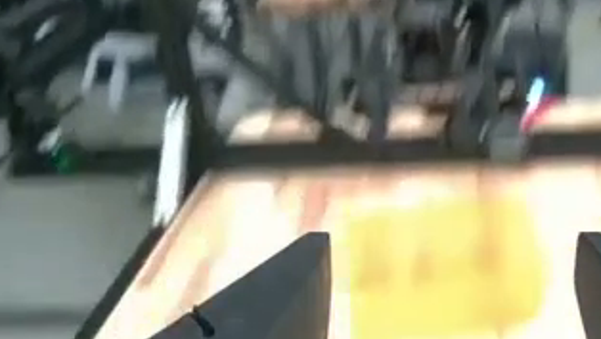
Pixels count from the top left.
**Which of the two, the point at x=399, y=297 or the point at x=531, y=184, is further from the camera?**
the point at x=531, y=184

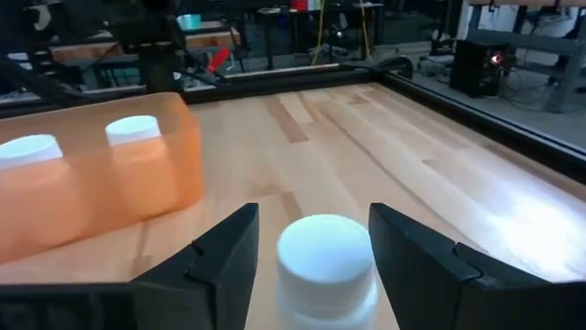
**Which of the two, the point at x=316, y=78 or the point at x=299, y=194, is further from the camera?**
the point at x=316, y=78

